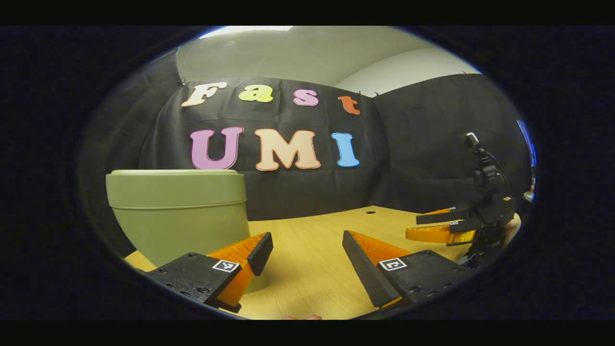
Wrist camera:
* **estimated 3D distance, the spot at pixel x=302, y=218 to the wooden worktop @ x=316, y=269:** 50.3 cm
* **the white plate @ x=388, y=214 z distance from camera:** Not in this picture
